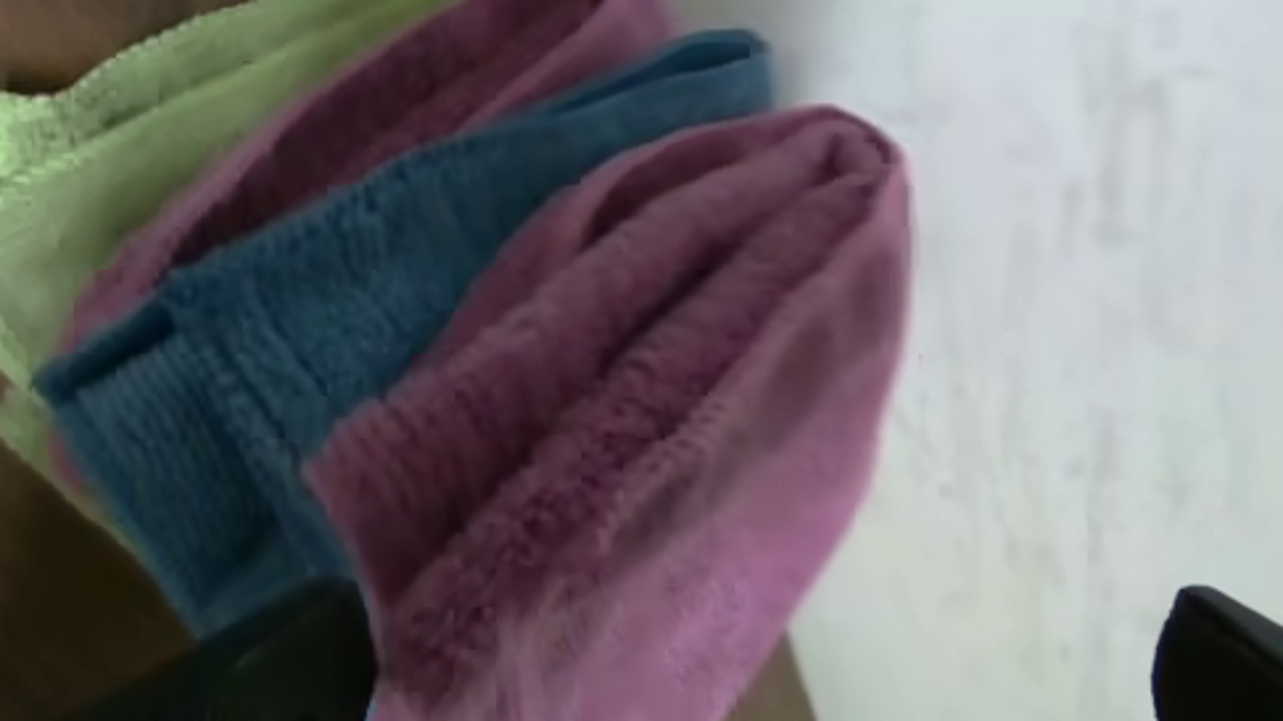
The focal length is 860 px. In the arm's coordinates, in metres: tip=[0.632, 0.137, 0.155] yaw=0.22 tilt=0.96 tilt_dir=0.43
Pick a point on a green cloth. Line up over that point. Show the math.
Green cloth: pixel (96, 149)
Where the gripper would land: (520, 523)
Offset right in the picture ~ -0.007 m
Offset up in the picture ~ 0.045 m
Picture right, in the arm's axes = (cos(yaw), sin(yaw)) = (cos(0.22), sin(0.22)) = (0.976, 0.218)
Picture up, in the arm's axes = (-sin(yaw), cos(yaw)) = (-0.218, 0.976)
Move = offset right * picture right + offset up * picture up = -0.007 * (0.976, 0.218) + 0.045 * (-0.218, 0.976) = (-0.017, 0.042) m
Goal = tip + move = (0.632, 0.137) + (-0.017, 0.042) = (0.615, 0.179) m
Distance to move = sqrt((-0.017)**2 + 0.042**2) = 0.045 m
Already lined up (within 0.02 m)? 0.045 >= 0.02, so no
